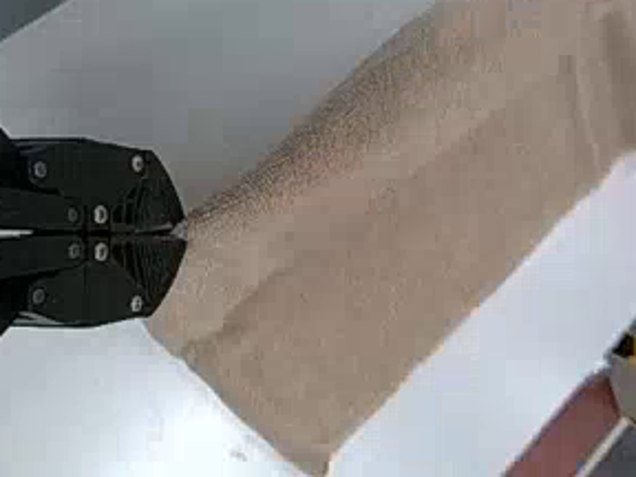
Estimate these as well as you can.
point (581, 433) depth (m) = 2.522
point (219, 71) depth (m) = 0.295
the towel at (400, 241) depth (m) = 0.367
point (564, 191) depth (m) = 0.438
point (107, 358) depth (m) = 0.289
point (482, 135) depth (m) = 0.381
